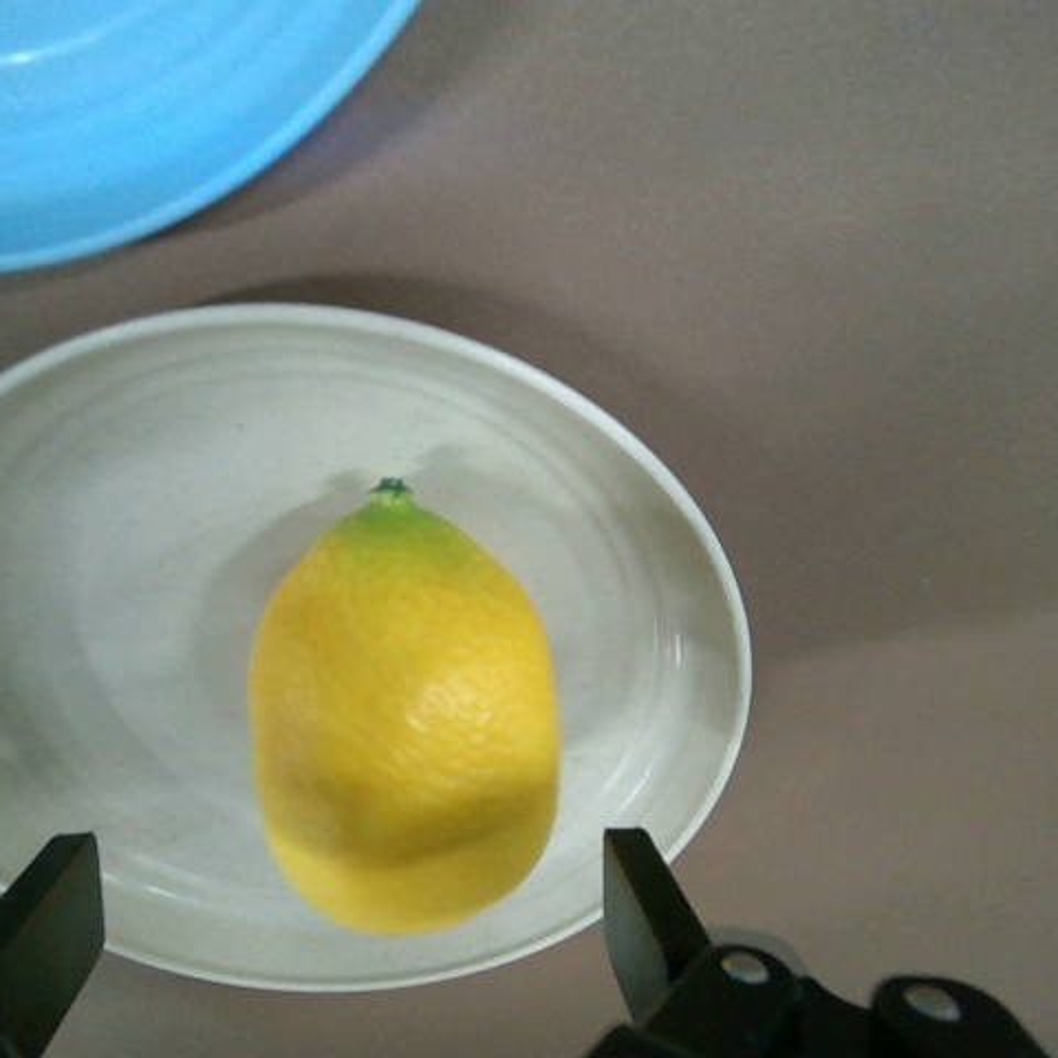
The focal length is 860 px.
The true width of the lemon is 0.063 metres.
Physically, the lemon is about 0.094 metres in length.
The lemon appears at a camera distance of 0.162 metres.
